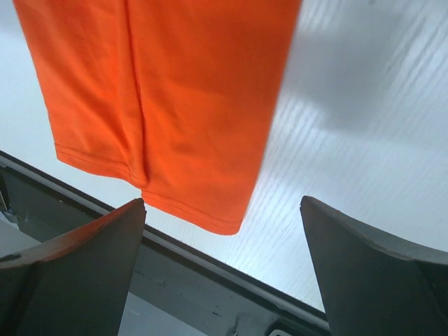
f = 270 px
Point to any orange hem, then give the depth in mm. (190, 211), 257 mm
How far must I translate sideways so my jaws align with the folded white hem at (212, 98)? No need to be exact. I can't tell, because I don't see any folded white hem.
